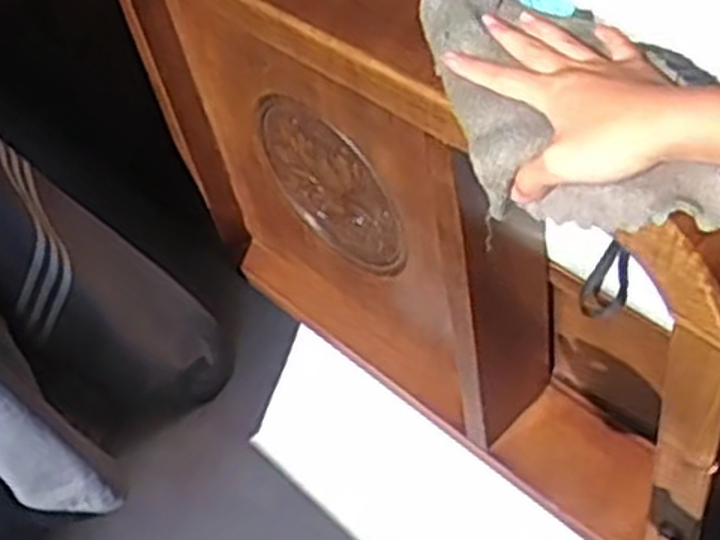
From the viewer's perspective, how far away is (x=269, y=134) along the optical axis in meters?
0.91

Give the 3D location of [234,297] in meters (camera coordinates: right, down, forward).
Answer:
(-0.154, 0.033, 1.209)

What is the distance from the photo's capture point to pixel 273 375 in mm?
1156

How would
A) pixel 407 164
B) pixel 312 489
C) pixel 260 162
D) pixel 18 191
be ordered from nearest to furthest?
pixel 407 164
pixel 18 191
pixel 260 162
pixel 312 489

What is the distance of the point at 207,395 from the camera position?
1.16m

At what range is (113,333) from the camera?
3.297ft

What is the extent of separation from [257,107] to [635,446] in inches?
18.19

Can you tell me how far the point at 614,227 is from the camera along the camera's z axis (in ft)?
1.76

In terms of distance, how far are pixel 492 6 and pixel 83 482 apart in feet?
1.85

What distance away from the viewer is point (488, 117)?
568 mm

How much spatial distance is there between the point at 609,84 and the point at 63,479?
1.993ft

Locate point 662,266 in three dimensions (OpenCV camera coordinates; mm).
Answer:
(166, -2, 532)

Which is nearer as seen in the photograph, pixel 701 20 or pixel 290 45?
pixel 290 45

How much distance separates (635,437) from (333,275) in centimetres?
33.9

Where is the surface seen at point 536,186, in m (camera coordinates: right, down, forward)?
(0.099, -0.047, 0.542)

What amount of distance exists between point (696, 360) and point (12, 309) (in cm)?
61.0

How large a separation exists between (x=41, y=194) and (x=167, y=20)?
201 millimetres

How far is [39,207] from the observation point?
0.90 m

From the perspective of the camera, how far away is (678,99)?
1.613 ft

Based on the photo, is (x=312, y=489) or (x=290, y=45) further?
(x=312, y=489)

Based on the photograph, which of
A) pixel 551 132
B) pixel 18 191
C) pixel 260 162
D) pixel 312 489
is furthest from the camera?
pixel 312 489

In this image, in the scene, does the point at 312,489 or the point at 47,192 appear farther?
the point at 312,489

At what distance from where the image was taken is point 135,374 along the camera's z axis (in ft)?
3.47
